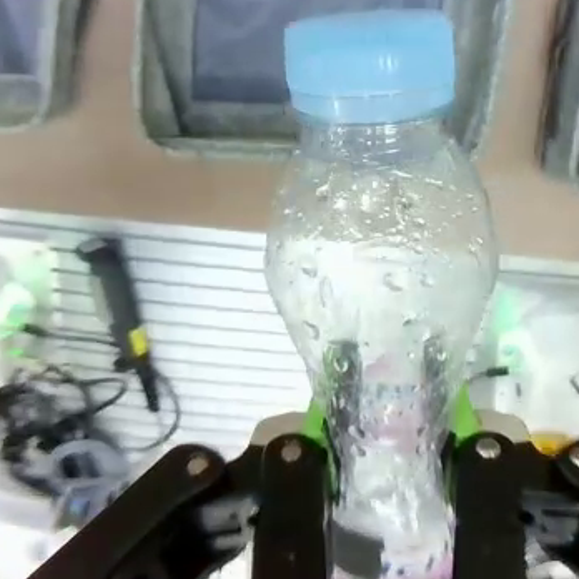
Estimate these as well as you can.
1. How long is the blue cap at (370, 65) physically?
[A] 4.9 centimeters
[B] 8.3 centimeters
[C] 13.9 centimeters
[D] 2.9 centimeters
D
